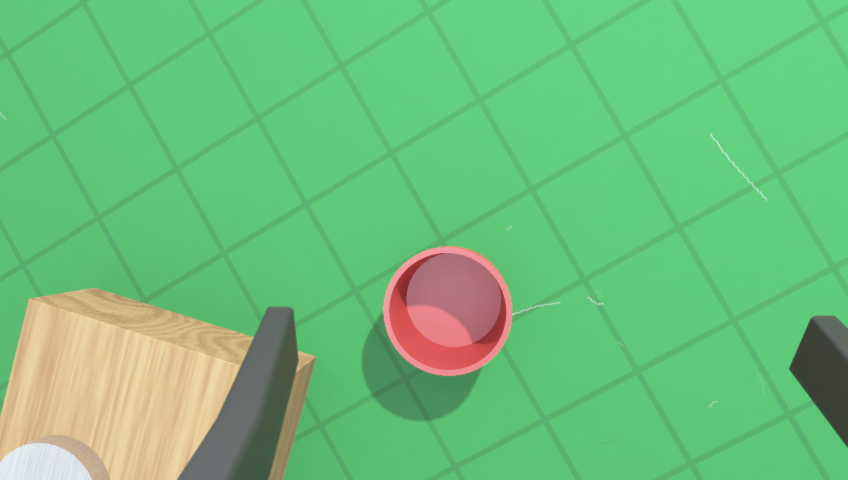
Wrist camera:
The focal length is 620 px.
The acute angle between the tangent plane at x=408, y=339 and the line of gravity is 2 degrees.
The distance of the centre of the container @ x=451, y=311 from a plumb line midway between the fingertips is 0.03 m.
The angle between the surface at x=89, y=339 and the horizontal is 0 degrees.
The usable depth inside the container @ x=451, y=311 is 0.04 m.
